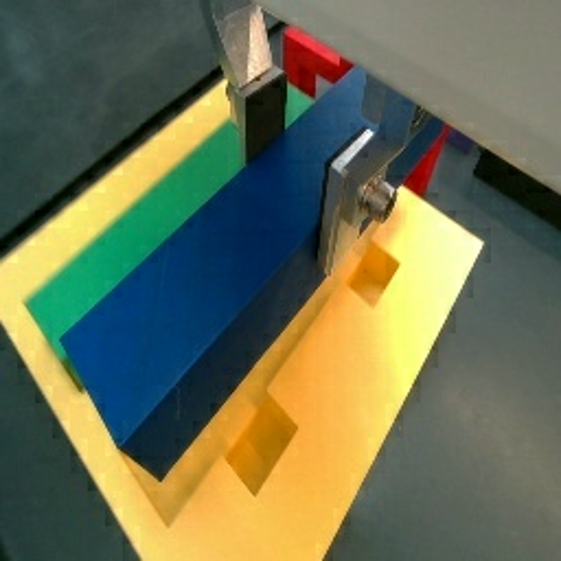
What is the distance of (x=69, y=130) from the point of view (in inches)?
12.25

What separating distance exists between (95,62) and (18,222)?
0.131 meters

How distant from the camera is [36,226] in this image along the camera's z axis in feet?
0.993

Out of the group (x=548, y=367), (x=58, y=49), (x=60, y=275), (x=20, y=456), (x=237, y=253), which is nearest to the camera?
(x=237, y=253)

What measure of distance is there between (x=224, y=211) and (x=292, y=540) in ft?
0.370

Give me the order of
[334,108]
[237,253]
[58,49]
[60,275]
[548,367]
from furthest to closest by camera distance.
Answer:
1. [58,49]
2. [548,367]
3. [60,275]
4. [334,108]
5. [237,253]

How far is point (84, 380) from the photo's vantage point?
98 millimetres

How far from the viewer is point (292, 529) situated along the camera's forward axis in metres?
0.155

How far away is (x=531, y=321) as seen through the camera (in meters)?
0.258

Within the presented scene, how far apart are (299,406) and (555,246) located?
0.260 meters

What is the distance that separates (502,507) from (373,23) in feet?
0.764

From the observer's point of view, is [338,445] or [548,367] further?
[548,367]

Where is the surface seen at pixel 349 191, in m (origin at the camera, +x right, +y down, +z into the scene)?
(0.024, -0.021, 0.108)

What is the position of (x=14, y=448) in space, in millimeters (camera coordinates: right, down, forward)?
(-169, 81, 221)

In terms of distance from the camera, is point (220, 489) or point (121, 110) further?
point (121, 110)

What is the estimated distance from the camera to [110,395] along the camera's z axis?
0.096m

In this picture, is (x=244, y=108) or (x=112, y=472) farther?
(x=112, y=472)

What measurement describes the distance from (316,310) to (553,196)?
0.770ft

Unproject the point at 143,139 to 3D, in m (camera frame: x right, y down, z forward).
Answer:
(-0.134, -0.111, 0.351)

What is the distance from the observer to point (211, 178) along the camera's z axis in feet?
0.694

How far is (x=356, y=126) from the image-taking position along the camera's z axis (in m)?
0.146

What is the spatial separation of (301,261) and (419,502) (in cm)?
15.4

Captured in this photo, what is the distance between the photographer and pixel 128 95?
1.108 feet
